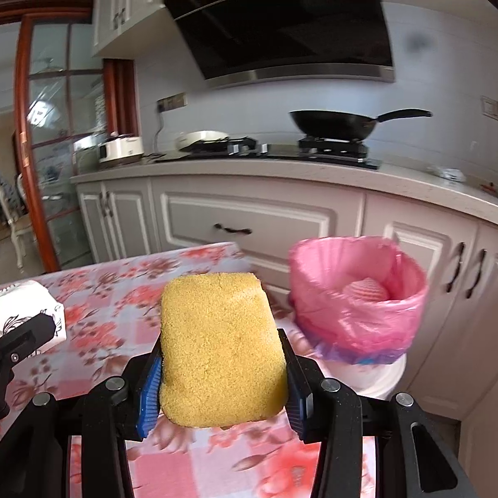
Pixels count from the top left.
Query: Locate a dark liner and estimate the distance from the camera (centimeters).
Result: I'd need a view that shows the dark liner, and this one doesn't.
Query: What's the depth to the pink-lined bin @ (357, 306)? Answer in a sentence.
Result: I'd estimate 27.8 cm.
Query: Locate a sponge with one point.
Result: (220, 348)
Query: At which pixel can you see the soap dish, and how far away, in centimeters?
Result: I don't see the soap dish anywhere in the frame.
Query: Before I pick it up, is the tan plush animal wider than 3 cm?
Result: I don't see the tan plush animal anywhere in the frame.
